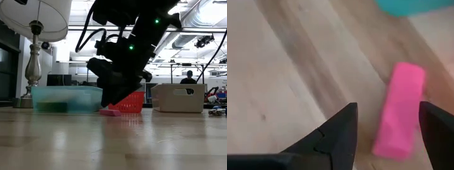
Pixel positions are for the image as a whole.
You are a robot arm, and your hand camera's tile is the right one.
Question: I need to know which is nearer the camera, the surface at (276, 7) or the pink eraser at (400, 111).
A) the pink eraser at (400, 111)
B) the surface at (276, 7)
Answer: A

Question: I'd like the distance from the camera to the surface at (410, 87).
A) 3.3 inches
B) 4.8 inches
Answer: B

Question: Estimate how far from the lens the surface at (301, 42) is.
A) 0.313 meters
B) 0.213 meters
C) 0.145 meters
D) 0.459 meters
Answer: C

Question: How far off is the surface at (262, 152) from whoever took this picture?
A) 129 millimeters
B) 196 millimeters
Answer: A

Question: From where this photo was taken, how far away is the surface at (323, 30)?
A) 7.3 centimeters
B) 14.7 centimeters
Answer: B

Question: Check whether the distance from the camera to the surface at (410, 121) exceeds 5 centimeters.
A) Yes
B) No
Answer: A

